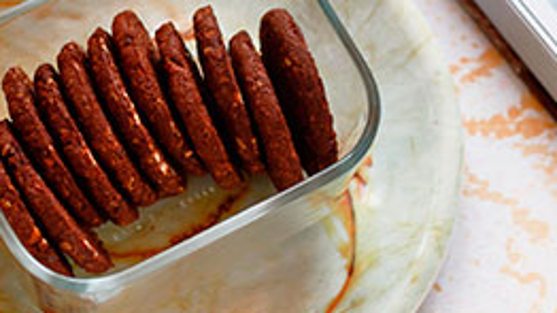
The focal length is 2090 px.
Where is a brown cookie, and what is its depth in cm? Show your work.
Position in the image: (226, 90)
Endpoints: (198, 9), (254, 173)
Size in the image = sqrt((254 - 198)^2 + (173 - 9)^2) = 173 px
Real size: about 5.6 cm
Distance = focal length * real size / size in the image = 2090 * 5.6 / 173 = 67.7 cm
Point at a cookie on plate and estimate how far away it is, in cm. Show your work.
Position in the image: (264, 113)
Endpoints: (237, 33), (290, 184)
Size in the image = sqrt((290 - 237)^2 + (184 - 33)^2) = 160 px
Real size: about 5.2 cm
Distance = focal length * real size / size in the image = 2090 * 5.2 / 160 = 67.9 cm
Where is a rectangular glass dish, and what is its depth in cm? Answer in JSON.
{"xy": [205, 218], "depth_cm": 72.2}
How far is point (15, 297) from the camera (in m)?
0.714
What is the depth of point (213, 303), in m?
0.719
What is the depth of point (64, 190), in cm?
68.1
